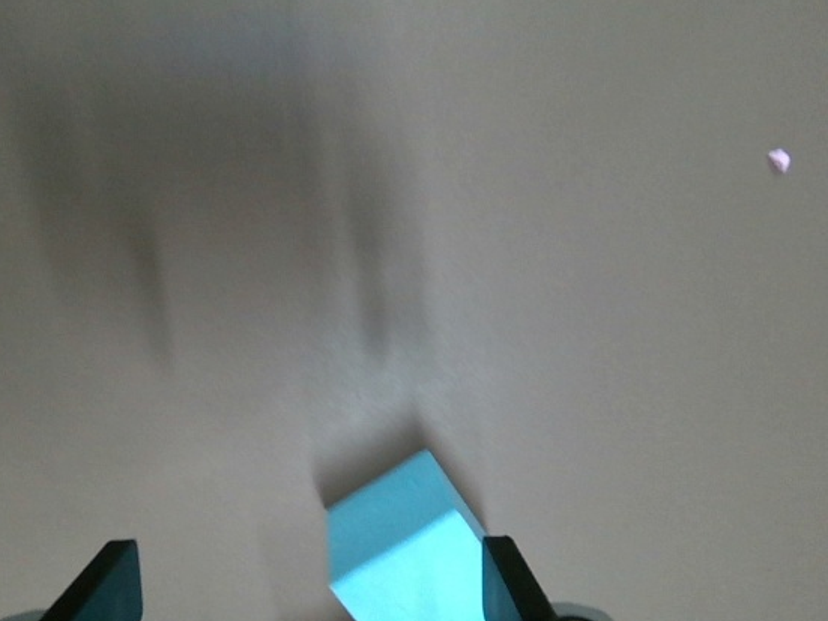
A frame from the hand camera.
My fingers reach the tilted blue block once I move 1.5 inches to the right, 1.5 inches down and 2.4 inches forward.
